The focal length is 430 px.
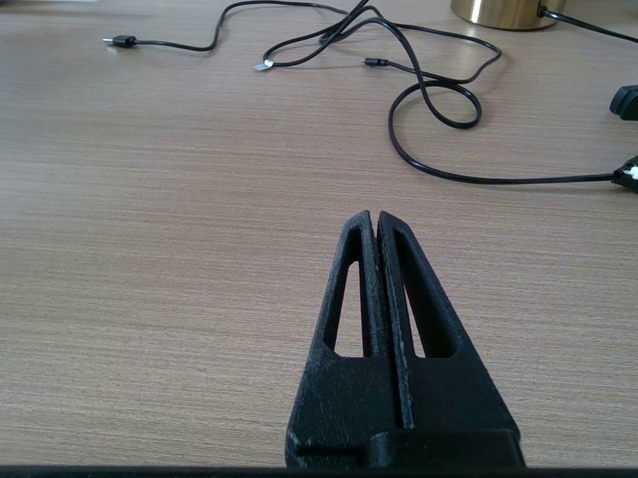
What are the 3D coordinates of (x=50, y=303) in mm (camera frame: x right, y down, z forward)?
(-137, 33, 225)

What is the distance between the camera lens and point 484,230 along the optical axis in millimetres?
253

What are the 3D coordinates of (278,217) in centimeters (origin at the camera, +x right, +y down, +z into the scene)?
(-2.5, -1.3, 26.4)

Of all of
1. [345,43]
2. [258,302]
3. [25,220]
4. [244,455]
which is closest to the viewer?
[244,455]

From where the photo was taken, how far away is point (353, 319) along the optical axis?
0.715 feet

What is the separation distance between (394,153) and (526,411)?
189 mm

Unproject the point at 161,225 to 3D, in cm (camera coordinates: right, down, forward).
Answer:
(-9.4, -0.8, 26.2)

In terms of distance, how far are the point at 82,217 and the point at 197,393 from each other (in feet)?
0.47

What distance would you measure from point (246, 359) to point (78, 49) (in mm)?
377

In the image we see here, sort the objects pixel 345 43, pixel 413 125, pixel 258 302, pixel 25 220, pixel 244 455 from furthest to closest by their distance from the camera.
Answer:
pixel 345 43 > pixel 413 125 > pixel 25 220 > pixel 258 302 > pixel 244 455

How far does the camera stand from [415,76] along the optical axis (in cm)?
37.5

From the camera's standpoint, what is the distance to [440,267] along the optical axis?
237mm

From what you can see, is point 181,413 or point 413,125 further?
point 413,125

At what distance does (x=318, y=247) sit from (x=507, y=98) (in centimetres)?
22.3

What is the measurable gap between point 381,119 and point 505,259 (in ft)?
0.50

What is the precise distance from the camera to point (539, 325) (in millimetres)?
209

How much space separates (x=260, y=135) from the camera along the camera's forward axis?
322mm

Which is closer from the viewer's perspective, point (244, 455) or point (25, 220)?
point (244, 455)

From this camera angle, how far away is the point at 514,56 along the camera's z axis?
1.308 feet

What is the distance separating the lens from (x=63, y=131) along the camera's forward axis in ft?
1.09

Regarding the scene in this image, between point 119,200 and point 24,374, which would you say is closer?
point 24,374

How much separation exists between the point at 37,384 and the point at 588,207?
316mm

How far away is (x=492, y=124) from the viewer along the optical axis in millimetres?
329
